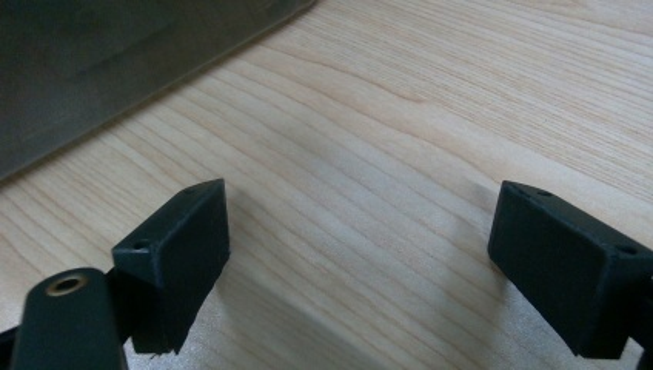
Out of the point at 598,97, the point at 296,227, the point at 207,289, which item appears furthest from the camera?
the point at 598,97

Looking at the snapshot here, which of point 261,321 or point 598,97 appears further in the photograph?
point 598,97

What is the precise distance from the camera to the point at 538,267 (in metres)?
0.07

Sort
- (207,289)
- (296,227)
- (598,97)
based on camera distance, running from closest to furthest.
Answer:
(207,289)
(296,227)
(598,97)

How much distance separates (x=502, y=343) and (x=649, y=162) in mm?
85

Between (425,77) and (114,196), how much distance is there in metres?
0.12

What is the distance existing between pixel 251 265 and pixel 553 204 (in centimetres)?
8.0

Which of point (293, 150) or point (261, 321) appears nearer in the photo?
point (261, 321)

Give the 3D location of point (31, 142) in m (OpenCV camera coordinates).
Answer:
(-0.104, -0.015, 0.117)

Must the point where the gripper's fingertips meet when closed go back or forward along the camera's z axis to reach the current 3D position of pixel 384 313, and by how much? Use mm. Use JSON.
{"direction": "back", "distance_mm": 19}

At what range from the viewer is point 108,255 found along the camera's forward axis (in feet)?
0.33

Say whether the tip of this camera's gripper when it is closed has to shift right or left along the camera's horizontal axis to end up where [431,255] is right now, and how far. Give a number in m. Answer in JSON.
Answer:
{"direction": "right", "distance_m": 0.023}

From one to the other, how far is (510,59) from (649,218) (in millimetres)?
76

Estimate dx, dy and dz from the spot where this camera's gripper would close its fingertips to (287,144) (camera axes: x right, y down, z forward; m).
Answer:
(-0.023, -0.021, 0.007)

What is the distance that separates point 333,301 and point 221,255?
0.03m

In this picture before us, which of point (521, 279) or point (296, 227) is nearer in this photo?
point (521, 279)

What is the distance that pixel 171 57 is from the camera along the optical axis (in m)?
0.14

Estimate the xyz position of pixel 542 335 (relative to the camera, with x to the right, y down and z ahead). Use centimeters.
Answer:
(5.9, 4.1, 9.0)

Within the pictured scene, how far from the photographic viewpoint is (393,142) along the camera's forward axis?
0.12 metres

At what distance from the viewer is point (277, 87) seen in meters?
0.13

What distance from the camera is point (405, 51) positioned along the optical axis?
0.463ft

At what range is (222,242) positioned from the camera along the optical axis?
3.56 inches

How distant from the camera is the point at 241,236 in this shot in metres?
0.10

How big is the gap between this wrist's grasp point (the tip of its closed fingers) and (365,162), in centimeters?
1.5

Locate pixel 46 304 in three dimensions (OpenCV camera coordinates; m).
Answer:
(-0.045, 0.019, 0.054)

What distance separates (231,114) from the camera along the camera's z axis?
0.414 ft

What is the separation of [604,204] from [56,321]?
144 mm
